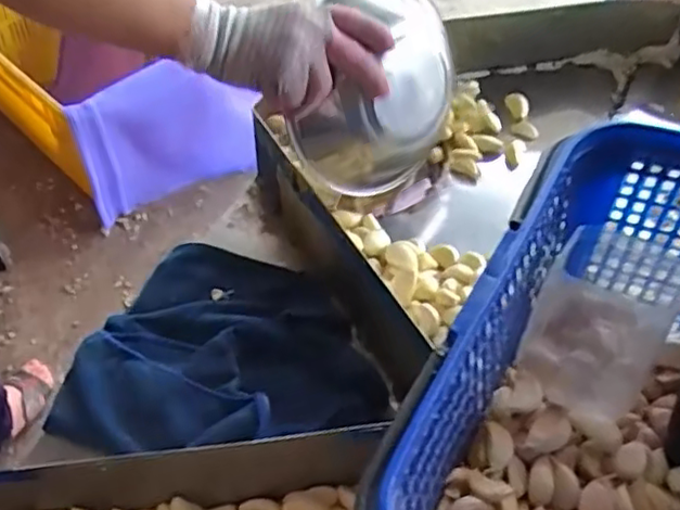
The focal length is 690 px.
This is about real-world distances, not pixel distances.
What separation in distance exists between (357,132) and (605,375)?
283mm

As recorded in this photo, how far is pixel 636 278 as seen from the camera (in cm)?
51.1

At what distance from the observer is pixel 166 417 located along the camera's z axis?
1.604 ft

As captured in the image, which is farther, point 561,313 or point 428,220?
point 428,220

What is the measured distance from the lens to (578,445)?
442mm

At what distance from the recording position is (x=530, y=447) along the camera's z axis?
0.428m

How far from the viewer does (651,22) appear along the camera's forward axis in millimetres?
767

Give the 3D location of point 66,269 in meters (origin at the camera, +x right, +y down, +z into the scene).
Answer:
(-0.631, 0.034, 1.540)

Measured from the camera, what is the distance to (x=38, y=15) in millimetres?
505

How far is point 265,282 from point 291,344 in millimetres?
81

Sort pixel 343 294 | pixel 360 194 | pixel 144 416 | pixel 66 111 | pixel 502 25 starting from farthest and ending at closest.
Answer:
pixel 66 111 > pixel 502 25 > pixel 360 194 > pixel 343 294 > pixel 144 416

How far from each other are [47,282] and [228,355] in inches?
45.05

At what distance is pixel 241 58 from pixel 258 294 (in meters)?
0.197

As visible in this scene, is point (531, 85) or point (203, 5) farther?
point (531, 85)

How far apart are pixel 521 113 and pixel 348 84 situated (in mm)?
246

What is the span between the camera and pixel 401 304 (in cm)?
58.4

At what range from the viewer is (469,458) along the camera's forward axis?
1.422ft

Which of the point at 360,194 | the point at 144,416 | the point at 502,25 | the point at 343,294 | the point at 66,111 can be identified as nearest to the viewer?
the point at 144,416

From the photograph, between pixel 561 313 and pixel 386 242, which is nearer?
pixel 561 313

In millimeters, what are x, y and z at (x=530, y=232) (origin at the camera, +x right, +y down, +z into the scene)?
(109, -13, 408)

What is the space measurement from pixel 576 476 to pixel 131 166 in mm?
1348

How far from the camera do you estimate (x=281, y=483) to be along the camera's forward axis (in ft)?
1.522

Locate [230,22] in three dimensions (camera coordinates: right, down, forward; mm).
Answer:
(-85, -180, 526)
